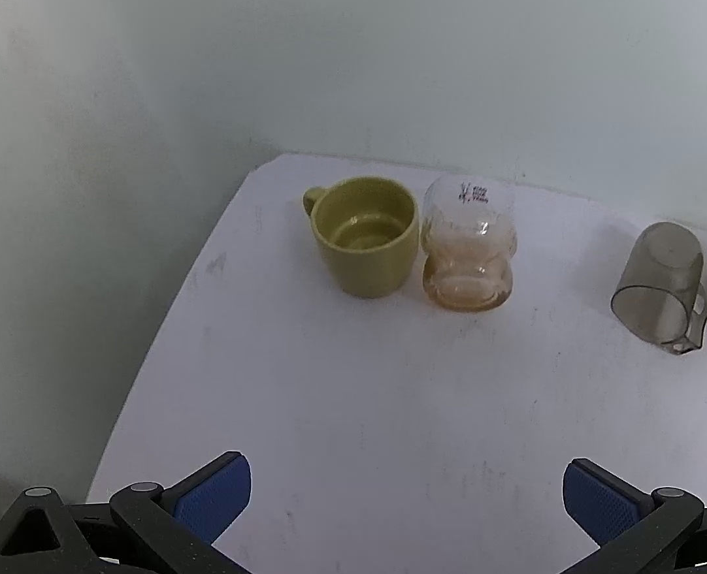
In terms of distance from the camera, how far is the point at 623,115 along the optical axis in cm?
40.3

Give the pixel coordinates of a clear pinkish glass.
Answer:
[466, 250]

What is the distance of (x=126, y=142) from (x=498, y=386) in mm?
644

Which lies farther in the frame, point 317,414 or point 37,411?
point 37,411

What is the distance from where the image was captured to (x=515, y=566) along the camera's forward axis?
0.301 metres

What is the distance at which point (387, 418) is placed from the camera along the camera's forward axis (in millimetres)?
384

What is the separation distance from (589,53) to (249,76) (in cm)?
37.2

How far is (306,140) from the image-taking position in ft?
1.930

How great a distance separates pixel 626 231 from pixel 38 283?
2.760 feet

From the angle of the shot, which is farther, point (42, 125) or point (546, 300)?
point (42, 125)

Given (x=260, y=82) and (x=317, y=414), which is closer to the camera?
(x=317, y=414)

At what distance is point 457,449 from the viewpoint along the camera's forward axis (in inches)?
14.16

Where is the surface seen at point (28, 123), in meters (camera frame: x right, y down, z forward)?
(-0.479, -0.247, 0.574)

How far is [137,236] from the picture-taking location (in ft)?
2.754

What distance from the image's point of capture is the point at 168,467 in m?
0.380

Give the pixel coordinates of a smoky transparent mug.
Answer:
(660, 287)

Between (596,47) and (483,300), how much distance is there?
0.257 m

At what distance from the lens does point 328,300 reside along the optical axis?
463 mm

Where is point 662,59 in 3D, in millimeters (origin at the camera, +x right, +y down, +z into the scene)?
(266, -213, 341)

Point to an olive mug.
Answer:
[365,245]
